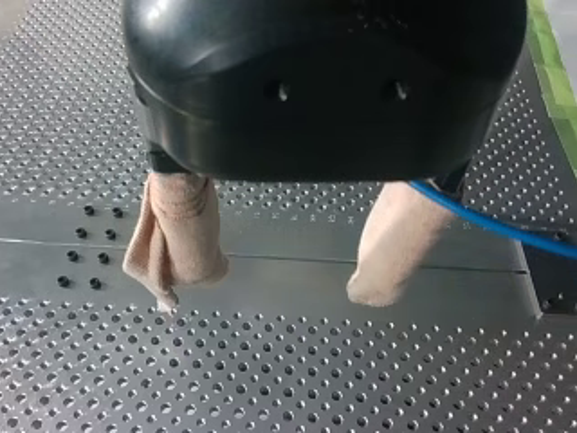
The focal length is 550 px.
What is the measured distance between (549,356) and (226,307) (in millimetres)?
289

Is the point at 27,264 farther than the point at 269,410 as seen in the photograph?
Yes

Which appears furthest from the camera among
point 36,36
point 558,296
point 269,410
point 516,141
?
point 36,36

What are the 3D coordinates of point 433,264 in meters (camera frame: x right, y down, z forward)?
(0.143, 0.047, 0.549)

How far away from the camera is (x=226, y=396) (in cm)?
44.8

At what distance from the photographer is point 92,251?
1.764 ft

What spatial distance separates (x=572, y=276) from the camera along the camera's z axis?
0.54m

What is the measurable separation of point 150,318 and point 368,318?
0.655 feet

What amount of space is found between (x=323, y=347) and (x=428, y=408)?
0.10 meters

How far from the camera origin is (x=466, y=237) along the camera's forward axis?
57.3 cm

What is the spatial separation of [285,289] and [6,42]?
562 mm

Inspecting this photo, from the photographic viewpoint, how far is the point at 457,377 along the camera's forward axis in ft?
1.55

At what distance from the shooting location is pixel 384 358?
481 millimetres

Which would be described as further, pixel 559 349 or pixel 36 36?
pixel 36 36

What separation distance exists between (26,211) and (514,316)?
0.50m

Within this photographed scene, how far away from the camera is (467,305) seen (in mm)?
518

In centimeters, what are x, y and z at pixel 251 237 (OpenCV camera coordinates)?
(-3.8, 2.1, 56.0)

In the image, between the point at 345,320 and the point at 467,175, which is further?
the point at 467,175

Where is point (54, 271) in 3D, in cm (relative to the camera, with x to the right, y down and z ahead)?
(-22.6, 5.3, 52.1)

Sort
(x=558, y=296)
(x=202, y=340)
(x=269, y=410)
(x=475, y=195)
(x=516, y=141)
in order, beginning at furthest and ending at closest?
(x=516, y=141), (x=475, y=195), (x=558, y=296), (x=202, y=340), (x=269, y=410)

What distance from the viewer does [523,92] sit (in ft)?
2.41

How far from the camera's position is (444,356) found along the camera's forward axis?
19.04 inches

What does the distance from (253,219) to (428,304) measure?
19.4 centimetres
